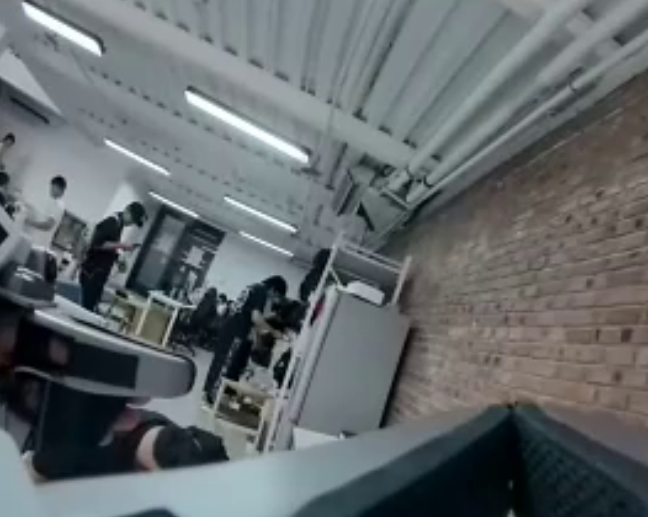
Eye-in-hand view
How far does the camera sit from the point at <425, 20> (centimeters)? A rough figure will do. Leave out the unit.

193

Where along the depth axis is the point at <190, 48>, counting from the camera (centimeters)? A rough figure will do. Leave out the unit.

326

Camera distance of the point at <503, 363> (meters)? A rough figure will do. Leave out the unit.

1.37

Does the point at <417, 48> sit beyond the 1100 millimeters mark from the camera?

yes

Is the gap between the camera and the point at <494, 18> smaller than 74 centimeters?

no

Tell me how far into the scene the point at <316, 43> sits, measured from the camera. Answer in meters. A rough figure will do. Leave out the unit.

2.62

